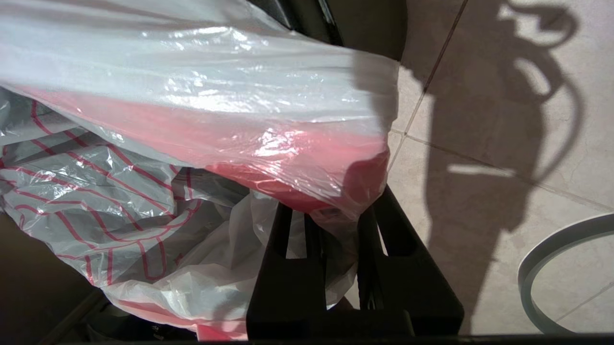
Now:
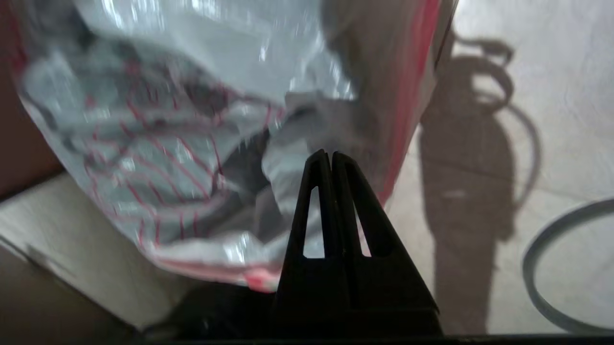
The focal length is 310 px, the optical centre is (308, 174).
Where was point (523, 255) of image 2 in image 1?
[523, 260]
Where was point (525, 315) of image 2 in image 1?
[512, 319]
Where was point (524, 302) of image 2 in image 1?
[515, 306]
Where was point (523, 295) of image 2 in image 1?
[515, 300]
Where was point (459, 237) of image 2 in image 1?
[454, 234]
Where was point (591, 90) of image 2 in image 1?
out of view
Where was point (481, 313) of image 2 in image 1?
[466, 312]
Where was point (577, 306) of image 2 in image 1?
[572, 317]
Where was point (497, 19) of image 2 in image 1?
out of view
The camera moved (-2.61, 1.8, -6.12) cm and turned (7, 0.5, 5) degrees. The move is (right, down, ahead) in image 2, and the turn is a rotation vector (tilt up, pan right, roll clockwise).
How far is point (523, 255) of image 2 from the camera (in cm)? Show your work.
Same point in image 1: (523, 260)
Lens distortion: small
Corrected for the turn = (523, 260) rotated by (-7, -0.5, -5) degrees = (536, 282)
Parallax in y = 282 − 255 = 27 px
Pixels from centre = 282 − 174 = 108 px
Depth = (focal length × move down − pixels from centre × move ahead) / parallax = (310 × 1.8 − 108 × (-6.12)) / 27 = (558 − (-660.96)) / 27 = 1218.96 / 27 = 45.1 cm
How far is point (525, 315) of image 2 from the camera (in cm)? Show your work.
Same point in image 1: (512, 319)
Lens distortion: small
Corrected for the turn = (512, 319) rotated by (-7, -0.5, -5) degrees = (535, 347)
Parallax in y = 347 − 315 = 32 px
Pixels from centre = 347 − 174 = 173 px
Depth = (focal length × move down − pixels from centre × move ahead) / parallax = (310 × 1.8 − 173 × (-6.12)) / 32 = (558 − (-1058.76)) / 32 = 1616.76 / 32 = 50.5 cm
